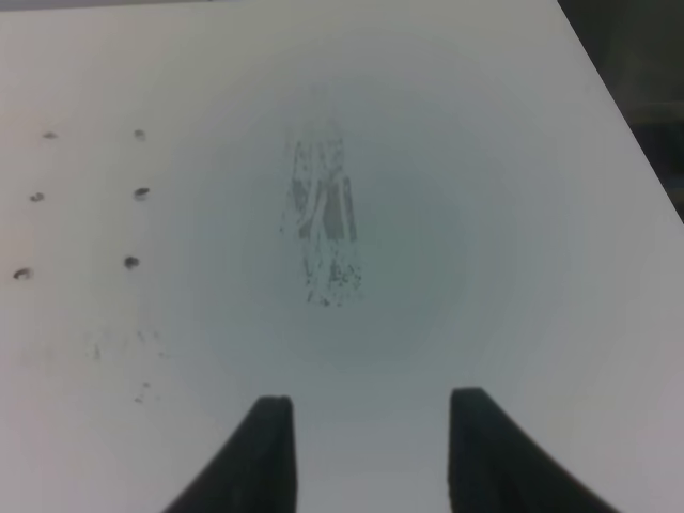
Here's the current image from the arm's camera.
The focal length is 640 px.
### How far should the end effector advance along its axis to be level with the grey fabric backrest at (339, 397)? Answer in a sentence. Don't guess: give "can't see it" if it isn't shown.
can't see it

### Find a scuff. Give the pixel, then the depth in cm. Don't guess: give "can't see it" if it isn't shown.
(326, 229), 47.3 cm

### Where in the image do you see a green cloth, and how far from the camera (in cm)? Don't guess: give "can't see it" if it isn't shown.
can't see it

